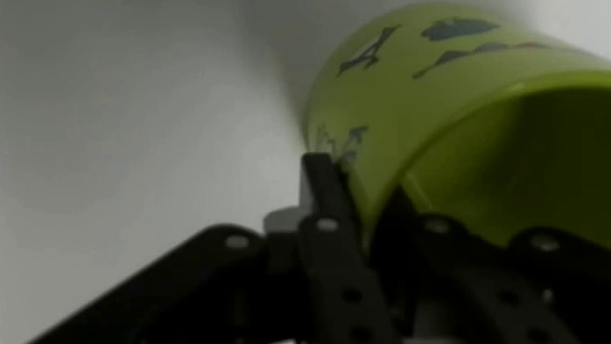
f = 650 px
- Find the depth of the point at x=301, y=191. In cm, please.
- 17 centimetres.
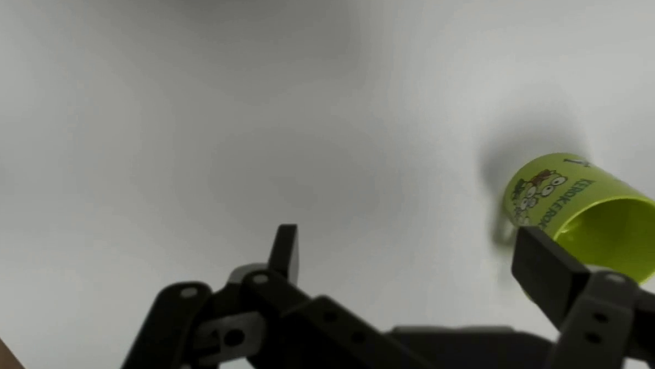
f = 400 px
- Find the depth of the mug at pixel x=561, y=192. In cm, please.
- 30 centimetres.
